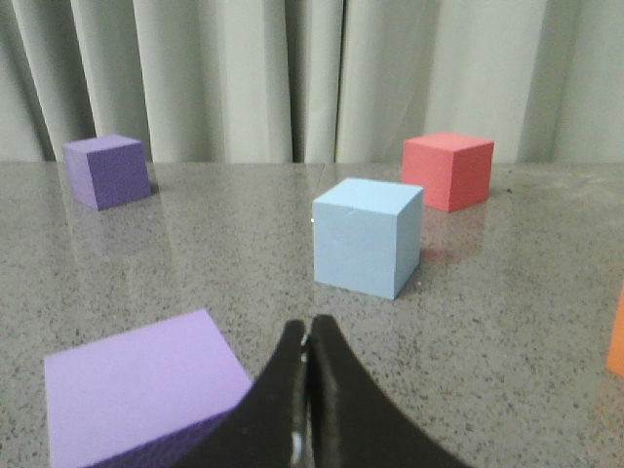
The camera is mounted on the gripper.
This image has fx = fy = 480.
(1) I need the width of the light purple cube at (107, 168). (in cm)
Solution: about 7.9 cm
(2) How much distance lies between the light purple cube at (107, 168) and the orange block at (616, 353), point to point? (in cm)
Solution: about 44.9 cm
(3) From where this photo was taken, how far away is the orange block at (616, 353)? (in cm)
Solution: about 24.5 cm
